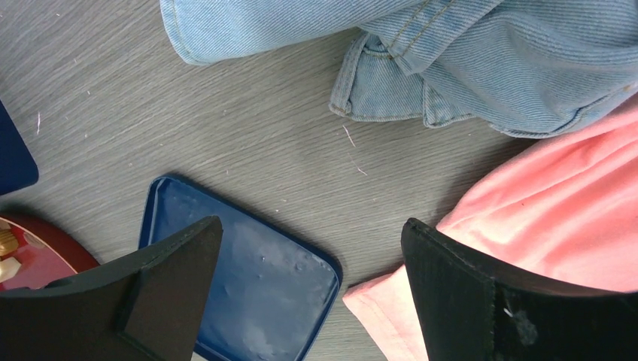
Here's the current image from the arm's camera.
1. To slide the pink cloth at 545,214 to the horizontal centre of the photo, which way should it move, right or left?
Left
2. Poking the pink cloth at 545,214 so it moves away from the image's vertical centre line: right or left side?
Left
